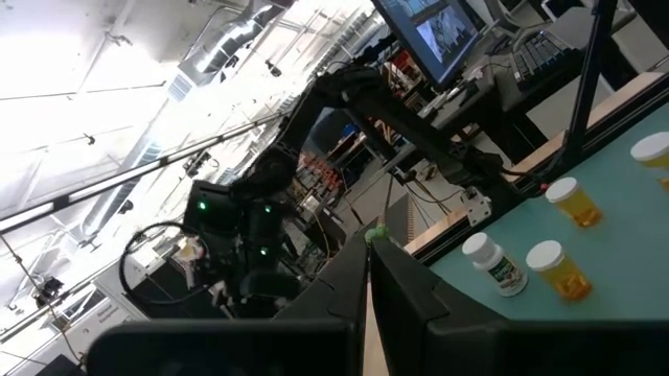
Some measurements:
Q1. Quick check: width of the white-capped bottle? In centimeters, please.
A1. about 3.7 cm

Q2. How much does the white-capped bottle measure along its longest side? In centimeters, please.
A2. about 10.1 cm

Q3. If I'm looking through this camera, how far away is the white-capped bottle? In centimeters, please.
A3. about 48.5 cm

